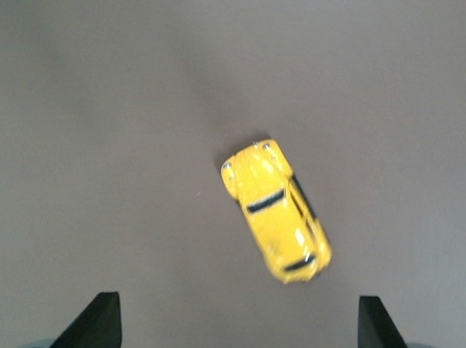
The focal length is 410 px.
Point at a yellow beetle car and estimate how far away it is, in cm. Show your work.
Location: (259, 176)
Endpoints: (243, 149), (311, 278)
Apparent size = sqrt((311 - 243)^2 + (278 - 149)^2) = 146 px
Real size: about 10.4 cm
Depth = focal length * real size / apparent size = 410 * 10.4 / 146 = 29.2 cm
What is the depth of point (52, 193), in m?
0.309
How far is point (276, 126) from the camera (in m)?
0.293
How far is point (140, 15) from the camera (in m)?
0.287
